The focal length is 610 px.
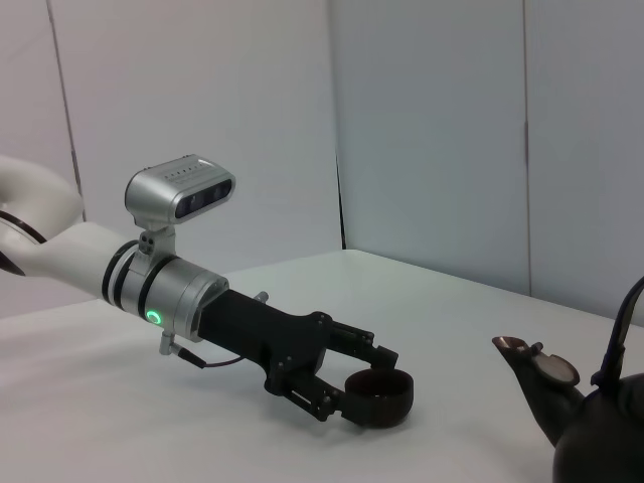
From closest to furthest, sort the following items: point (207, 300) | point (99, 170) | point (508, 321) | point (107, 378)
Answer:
point (207, 300) → point (107, 378) → point (508, 321) → point (99, 170)

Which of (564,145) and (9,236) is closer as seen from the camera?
(9,236)

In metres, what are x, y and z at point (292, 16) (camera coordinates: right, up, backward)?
(-0.056, 0.347, -0.939)

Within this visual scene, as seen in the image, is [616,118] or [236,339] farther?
[616,118]

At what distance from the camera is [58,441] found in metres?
0.456

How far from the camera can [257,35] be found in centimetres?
91.1

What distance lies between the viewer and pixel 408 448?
41.4 centimetres

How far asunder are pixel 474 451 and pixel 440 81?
52.7 cm

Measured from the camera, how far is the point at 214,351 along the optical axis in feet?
2.010

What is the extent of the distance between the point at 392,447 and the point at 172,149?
0.591 m

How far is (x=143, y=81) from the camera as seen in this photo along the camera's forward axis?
833 millimetres

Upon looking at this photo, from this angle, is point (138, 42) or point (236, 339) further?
point (138, 42)

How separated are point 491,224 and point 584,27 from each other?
25.4 centimetres

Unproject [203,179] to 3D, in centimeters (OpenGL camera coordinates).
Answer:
(-9.2, 4.7, -45.2)

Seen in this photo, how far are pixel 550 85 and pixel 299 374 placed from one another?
436 mm

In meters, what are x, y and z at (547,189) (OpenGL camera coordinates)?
(0.247, 0.060, -0.690)

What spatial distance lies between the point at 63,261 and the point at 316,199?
1.871ft

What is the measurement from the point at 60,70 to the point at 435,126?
1.600ft

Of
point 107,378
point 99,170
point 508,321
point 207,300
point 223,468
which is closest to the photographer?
point 223,468

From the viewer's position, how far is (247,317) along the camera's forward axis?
1.469ft

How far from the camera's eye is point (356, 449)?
417 mm

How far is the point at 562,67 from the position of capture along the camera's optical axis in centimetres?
64.3

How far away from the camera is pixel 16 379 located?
1.901ft
